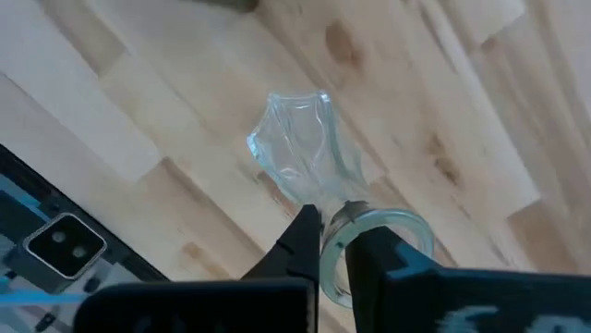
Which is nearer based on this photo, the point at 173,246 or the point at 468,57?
the point at 468,57

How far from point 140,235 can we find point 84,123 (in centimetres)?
10.4

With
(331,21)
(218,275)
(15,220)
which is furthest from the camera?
(218,275)

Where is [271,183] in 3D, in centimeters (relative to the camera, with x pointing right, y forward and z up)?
(-2.4, 24.8, -1.3)

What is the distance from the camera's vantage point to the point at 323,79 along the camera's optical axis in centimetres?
21.5

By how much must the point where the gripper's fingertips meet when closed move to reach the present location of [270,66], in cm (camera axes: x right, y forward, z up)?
(-3.2, 10.2, 8.9)

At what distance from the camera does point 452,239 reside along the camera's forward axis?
0.269 metres

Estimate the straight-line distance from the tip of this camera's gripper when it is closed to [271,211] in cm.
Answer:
15.4

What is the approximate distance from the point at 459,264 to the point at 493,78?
0.549ft

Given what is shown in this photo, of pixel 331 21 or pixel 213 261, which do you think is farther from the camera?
pixel 213 261

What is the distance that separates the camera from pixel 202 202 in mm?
254

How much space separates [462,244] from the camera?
271 mm

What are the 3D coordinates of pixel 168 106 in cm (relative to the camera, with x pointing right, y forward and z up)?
(-9.8, 22.3, 4.5)

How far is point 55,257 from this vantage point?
0.221 meters

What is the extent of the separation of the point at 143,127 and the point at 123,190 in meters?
0.061

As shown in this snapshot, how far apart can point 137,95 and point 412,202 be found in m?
0.232

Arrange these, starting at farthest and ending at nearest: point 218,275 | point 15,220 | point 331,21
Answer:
point 218,275
point 15,220
point 331,21

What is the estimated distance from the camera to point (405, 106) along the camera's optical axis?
0.730ft

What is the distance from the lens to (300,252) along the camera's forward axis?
2.76 inches

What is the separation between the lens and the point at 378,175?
24.4 cm

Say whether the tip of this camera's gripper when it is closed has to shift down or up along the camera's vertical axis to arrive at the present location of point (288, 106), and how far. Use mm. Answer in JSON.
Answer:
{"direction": "up", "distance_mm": 61}

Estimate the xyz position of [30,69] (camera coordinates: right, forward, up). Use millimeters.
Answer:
(-192, 212, 69)

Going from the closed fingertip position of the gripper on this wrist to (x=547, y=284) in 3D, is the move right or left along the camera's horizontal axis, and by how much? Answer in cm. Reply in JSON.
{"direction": "right", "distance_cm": 1.9}

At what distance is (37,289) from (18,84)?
0.152m

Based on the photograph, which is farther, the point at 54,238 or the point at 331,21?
the point at 54,238

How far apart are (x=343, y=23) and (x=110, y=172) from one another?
21.3 cm

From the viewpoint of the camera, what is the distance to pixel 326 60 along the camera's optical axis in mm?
210
